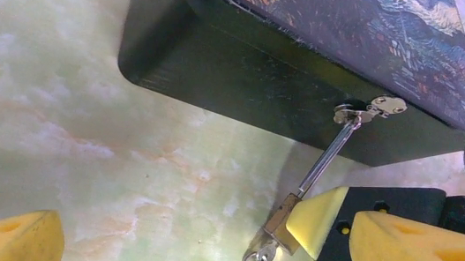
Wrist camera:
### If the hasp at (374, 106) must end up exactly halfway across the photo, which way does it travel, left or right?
left

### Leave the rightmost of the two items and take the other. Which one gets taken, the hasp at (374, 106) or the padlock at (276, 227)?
the padlock

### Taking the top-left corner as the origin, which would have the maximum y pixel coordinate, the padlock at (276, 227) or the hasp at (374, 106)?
the padlock

